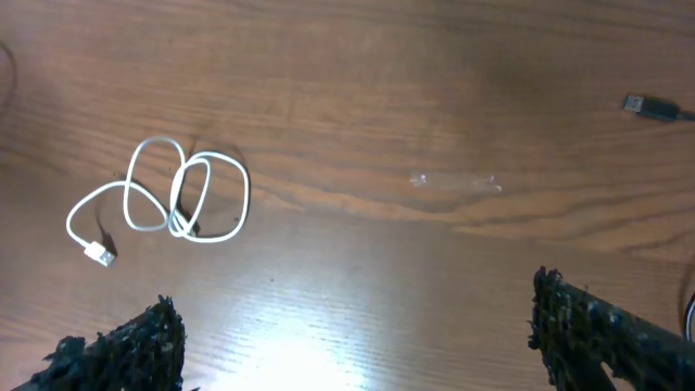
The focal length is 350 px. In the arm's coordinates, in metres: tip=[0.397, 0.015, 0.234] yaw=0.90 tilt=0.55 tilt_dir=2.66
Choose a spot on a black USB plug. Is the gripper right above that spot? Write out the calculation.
Black USB plug: pixel (653, 108)
Spot straight below the gripper: (375, 259)
Gap right in the image ≈ 0.247 m
Gap up in the image ≈ 0.136 m
Image right, in the arm's axes = (cos(yaw), sin(yaw)) = (cos(0.90), sin(0.90)) = (0.622, 0.783)
Image up, in the arm's axes = (-sin(yaw), cos(yaw)) = (-0.783, 0.622)
Move = gap right × image right + gap up × image up = 0.247 × (0.622, 0.783) + 0.136 × (-0.783, 0.622) = (0.047, 0.278) m
Goal = tip + move = (0.397, 0.015) + (0.047, 0.278) = (0.444, 0.293) m
Distance to move = √(0.047² + 0.278²) = 0.282 m
Lined up (within 0.02 m)? 0.282 ≥ 0.02, so no
